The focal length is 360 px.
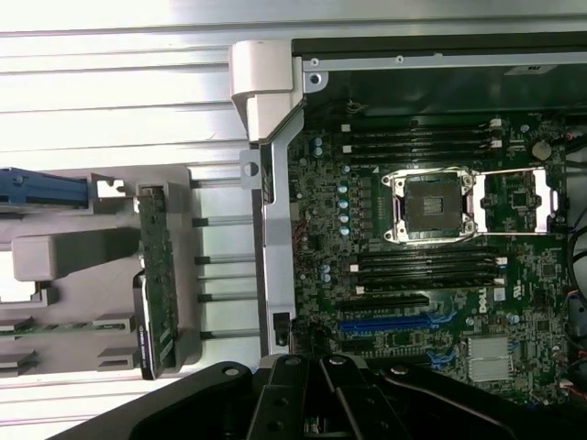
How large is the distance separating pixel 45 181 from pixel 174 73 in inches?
6.72

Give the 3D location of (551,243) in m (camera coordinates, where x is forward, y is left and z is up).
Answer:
(0.368, -0.267, -0.020)

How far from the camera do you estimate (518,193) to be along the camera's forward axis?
36.4 cm

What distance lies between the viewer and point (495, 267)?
1.177 ft

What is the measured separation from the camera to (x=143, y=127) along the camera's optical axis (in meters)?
0.370

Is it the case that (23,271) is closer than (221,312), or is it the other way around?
(23,271)

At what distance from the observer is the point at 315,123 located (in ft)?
1.151

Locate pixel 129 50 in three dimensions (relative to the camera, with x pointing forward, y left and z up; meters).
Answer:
(0.368, 0.168, 0.178)

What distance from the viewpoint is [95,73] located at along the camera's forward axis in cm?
36.8

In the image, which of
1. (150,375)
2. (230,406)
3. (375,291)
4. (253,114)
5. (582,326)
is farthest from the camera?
(582,326)

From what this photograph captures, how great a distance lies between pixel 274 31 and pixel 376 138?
0.504 ft

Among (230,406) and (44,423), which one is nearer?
(230,406)

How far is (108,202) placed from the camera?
0.351m

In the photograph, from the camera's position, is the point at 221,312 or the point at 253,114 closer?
the point at 253,114

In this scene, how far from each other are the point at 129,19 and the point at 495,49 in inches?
13.53

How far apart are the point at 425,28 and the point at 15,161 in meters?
0.447

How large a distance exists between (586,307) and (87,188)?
1.636 feet

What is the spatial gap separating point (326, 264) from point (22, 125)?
1.128 feet

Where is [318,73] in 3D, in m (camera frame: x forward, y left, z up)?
(0.210, -0.015, 0.088)

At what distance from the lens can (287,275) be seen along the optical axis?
0.210m

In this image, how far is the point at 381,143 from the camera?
35.5cm

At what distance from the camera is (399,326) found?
362 millimetres

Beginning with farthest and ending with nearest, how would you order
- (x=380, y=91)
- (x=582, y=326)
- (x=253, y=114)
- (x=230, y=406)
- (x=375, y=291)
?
(x=582, y=326), (x=375, y=291), (x=380, y=91), (x=253, y=114), (x=230, y=406)
